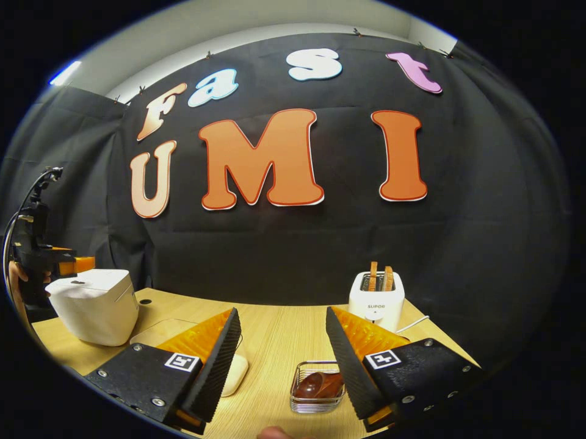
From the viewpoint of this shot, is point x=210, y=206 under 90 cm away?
yes

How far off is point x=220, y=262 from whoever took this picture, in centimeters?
60.0 cm

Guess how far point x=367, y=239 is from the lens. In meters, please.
0.528 m

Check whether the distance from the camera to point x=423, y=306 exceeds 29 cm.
yes

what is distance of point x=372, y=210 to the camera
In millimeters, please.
510 mm

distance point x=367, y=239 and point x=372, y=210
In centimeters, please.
9.5 cm

